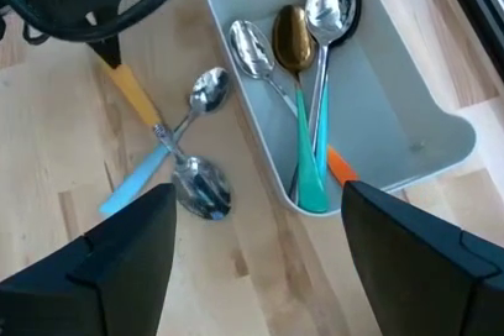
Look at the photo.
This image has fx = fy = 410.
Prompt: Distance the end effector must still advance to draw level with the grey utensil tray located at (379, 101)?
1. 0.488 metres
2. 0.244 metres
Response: 2. 0.244 metres

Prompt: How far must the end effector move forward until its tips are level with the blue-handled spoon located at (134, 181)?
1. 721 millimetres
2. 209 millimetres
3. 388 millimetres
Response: 2. 209 millimetres

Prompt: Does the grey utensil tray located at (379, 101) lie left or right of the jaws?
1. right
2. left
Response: 1. right

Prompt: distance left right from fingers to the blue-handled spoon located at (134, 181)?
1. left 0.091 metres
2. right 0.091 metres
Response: 1. left 0.091 metres

